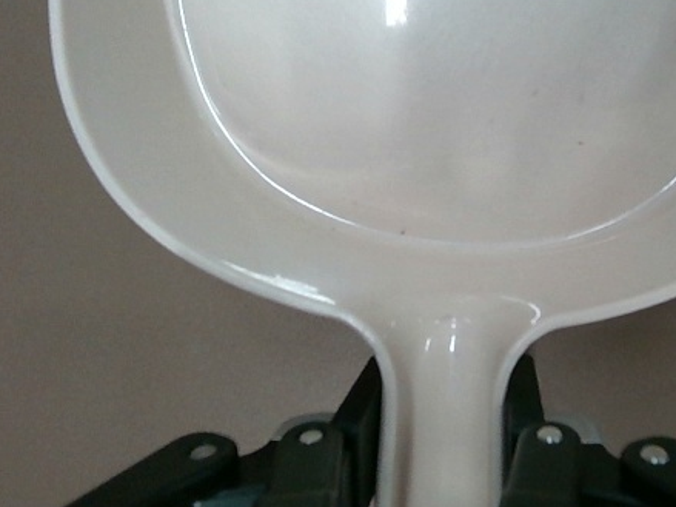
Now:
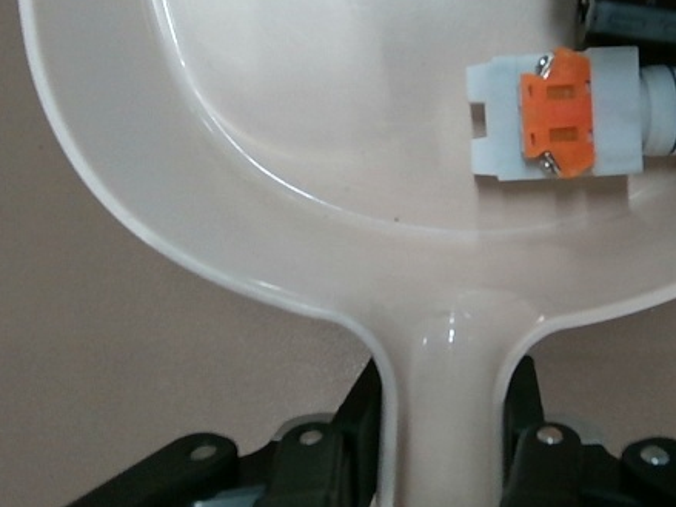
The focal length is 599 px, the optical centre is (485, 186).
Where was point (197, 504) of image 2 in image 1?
on the gripper
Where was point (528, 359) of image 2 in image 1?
on the gripper
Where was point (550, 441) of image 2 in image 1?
on the gripper
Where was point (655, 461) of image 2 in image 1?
on the gripper
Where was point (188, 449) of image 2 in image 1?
on the gripper
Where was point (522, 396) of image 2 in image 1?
on the gripper
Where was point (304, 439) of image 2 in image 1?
on the gripper
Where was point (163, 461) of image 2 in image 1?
on the gripper
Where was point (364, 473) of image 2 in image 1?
on the gripper
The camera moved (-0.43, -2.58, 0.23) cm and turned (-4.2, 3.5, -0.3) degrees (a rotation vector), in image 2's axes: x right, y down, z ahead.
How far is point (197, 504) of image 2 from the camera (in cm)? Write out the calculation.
Match in image 1: it moves with the camera, so can't triangulate
Estimated depth ≈ 10.2 cm
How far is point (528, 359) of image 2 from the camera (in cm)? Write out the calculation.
Match in image 1: it moves with the camera, so can't triangulate
Estimated depth ≈ 15.7 cm
